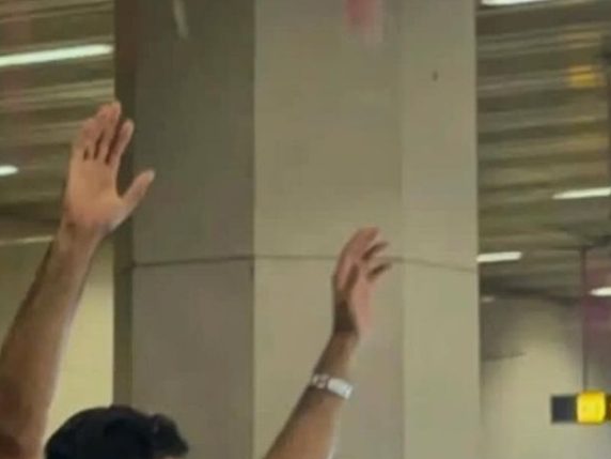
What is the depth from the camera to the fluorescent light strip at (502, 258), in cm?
1508.6
